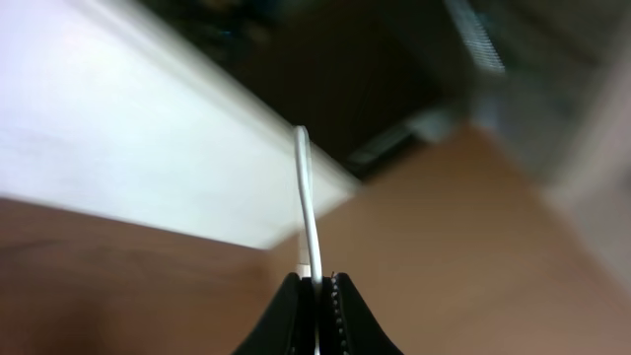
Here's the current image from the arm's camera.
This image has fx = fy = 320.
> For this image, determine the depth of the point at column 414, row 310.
810 mm
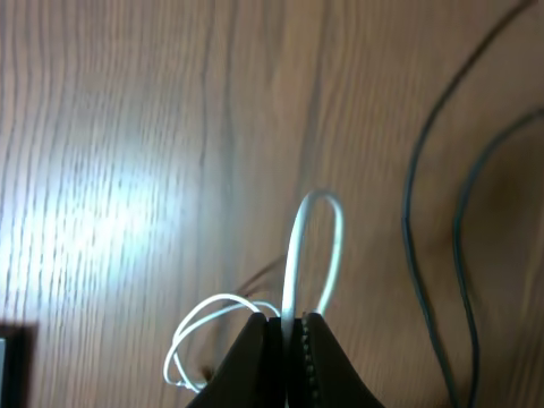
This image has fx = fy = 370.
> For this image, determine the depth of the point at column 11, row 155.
288 mm
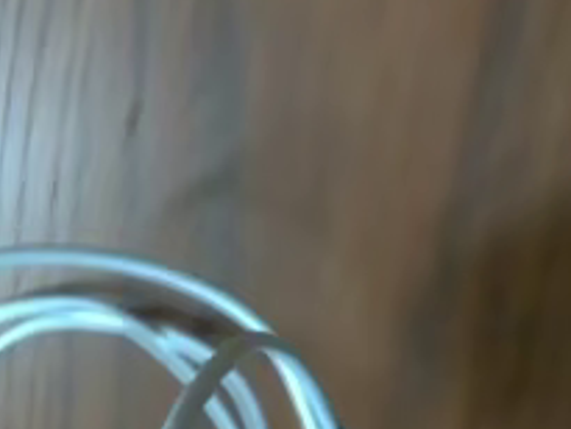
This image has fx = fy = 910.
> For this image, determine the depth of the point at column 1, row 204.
213 mm
